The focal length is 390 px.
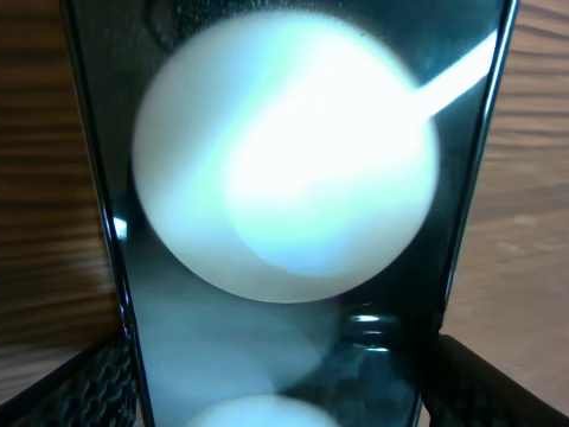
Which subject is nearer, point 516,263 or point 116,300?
point 116,300

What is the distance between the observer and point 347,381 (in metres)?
0.092

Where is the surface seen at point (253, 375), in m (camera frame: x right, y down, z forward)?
(-0.007, 0.038, 0.091)

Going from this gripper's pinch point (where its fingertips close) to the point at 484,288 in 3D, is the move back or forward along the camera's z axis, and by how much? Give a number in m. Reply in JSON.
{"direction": "forward", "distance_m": 0.046}

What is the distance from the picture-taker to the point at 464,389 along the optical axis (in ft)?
0.243

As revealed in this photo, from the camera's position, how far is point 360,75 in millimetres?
67

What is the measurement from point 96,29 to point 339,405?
9.5 cm

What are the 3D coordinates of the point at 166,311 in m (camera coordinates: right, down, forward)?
(-0.026, 0.021, 0.084)

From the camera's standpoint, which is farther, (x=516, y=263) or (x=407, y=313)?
(x=516, y=263)

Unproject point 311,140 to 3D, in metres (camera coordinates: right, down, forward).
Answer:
(0.005, -0.013, 0.071)

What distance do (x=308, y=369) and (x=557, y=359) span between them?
0.545 feet

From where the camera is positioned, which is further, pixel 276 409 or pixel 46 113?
pixel 276 409

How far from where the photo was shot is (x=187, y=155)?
7.1 cm

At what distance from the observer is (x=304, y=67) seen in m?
0.066

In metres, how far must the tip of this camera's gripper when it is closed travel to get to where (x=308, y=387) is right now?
0.010

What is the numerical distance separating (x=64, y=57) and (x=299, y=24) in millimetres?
43

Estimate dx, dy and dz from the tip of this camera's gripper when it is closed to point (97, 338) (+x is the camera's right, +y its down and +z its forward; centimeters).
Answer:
(-4.7, -0.3, 0.1)

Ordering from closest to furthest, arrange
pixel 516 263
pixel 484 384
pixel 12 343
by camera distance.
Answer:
pixel 484 384
pixel 12 343
pixel 516 263

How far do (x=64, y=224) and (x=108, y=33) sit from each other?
4.1 cm

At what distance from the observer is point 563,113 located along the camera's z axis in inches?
4.59

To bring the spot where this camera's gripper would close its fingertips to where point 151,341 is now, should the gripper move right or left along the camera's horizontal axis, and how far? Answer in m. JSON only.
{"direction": "left", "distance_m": 0.030}

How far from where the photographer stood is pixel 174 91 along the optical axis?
0.067 meters

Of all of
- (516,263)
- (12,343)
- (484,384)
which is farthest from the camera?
(516,263)

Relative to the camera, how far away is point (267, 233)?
3.02 inches

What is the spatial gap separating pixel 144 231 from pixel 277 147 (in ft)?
0.103

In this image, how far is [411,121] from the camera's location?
0.070 metres

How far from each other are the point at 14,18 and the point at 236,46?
0.038 m
